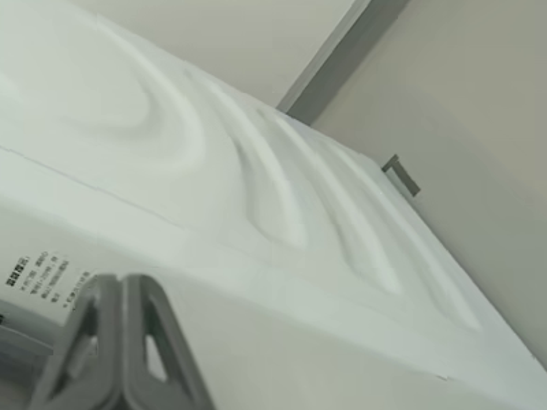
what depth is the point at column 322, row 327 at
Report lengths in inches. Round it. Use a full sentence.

From where the picture was taken, the point at column 322, row 327 is about 14 inches away.

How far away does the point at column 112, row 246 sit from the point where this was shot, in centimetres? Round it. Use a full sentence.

The camera sees the point at column 112, row 246 at a depth of 29 centimetres.

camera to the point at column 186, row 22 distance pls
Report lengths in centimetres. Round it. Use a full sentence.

The point at column 186, row 22 sits 78 centimetres from the camera.

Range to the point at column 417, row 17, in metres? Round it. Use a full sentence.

The estimated depth of the point at column 417, row 17 from the camera is 0.84 metres.

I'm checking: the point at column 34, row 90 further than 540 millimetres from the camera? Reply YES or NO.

NO

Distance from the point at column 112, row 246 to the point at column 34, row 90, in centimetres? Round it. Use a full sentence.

The 3D distance between the point at column 34, row 90 and the point at column 112, row 246 comes to 12 centimetres.

